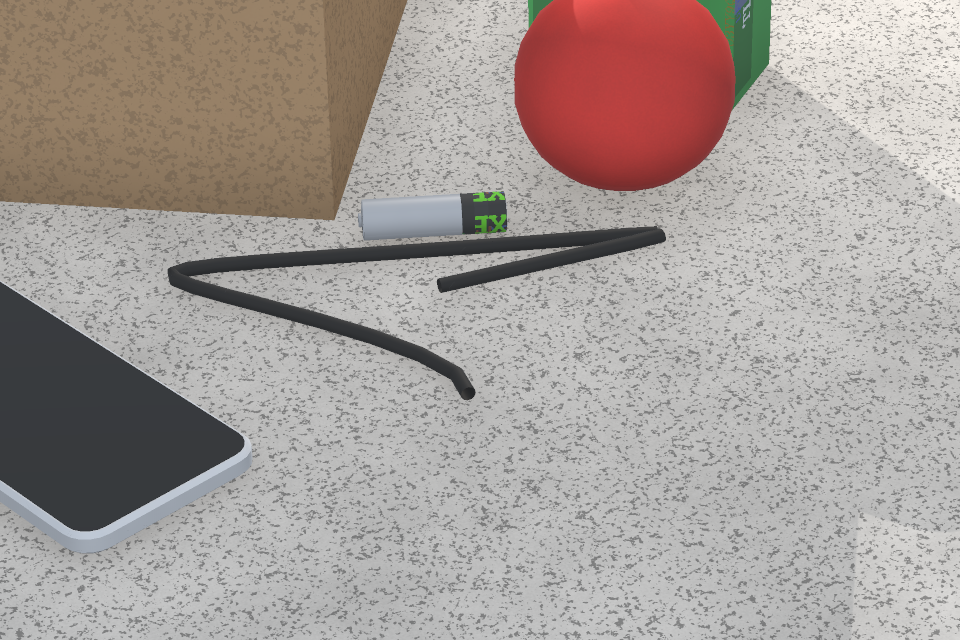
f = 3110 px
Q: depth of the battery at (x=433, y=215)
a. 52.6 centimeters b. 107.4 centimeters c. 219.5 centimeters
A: b
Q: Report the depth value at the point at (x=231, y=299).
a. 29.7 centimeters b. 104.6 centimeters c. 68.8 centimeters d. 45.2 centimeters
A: b
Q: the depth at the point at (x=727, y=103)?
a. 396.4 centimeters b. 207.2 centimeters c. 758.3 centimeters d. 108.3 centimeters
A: d
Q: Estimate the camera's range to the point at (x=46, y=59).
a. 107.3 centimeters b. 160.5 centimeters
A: a
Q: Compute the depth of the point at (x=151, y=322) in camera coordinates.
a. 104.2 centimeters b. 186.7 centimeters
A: a
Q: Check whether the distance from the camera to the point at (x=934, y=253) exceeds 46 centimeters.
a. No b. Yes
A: b
